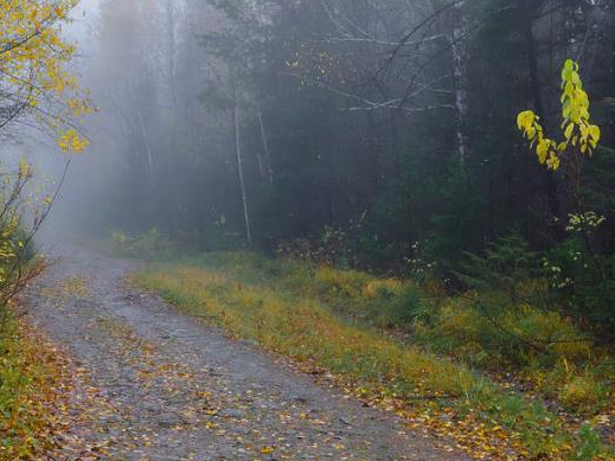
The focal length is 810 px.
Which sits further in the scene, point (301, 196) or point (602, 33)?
point (301, 196)

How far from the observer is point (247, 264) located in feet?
89.3

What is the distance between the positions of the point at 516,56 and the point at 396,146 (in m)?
7.51

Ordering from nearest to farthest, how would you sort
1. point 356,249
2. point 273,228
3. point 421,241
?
point 421,241 < point 356,249 < point 273,228

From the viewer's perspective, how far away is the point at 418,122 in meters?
21.0

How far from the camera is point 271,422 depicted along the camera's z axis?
28.6 ft

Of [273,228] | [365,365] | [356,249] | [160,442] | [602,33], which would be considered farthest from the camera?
[273,228]

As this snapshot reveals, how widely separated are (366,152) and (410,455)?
1813 cm

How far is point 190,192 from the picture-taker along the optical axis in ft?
134

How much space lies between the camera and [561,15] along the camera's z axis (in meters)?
16.9

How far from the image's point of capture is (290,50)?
26400mm

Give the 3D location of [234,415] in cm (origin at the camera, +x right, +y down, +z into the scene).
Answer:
(-80, 204, 899)

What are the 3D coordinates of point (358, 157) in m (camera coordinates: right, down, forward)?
(1.63, -2.29, 25.52)

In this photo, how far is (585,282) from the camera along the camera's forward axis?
12.0 metres

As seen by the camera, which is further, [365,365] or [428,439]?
[365,365]

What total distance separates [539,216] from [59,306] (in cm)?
1009

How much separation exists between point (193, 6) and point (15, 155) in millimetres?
40200

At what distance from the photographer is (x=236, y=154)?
33.9 metres

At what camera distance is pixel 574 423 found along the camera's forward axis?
896 cm

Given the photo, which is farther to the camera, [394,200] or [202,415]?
[394,200]

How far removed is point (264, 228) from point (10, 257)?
17.6m

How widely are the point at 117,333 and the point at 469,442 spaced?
26.0ft

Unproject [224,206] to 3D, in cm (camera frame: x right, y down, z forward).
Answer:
(-352, -100, 3554)
